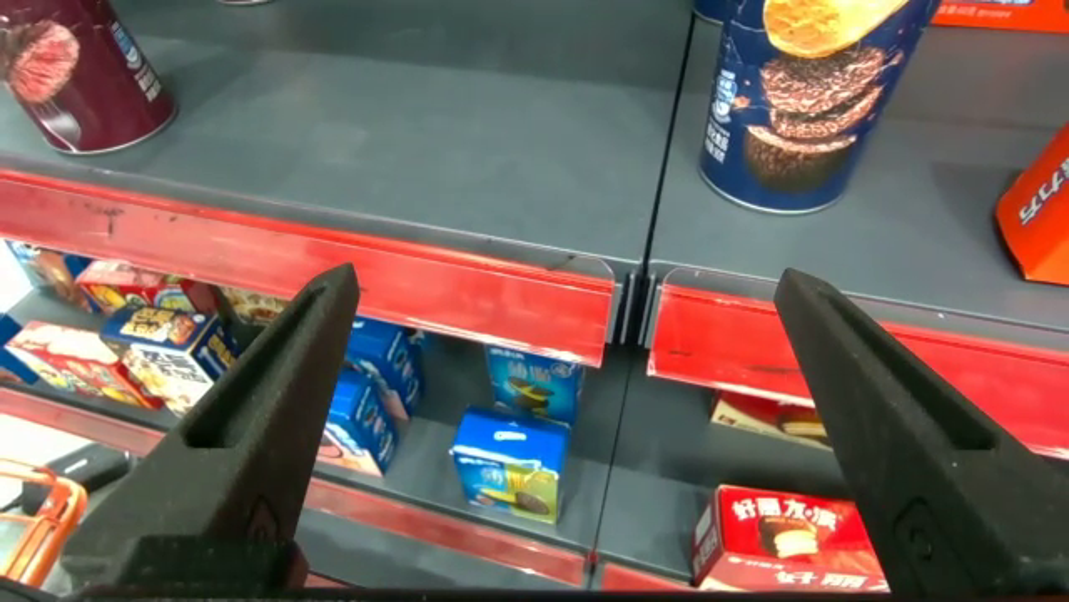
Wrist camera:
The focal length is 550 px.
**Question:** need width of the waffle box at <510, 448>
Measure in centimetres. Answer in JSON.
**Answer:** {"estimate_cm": 9.3}

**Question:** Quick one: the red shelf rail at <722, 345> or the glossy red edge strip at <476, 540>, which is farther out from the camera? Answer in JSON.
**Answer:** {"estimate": "glossy red edge strip"}

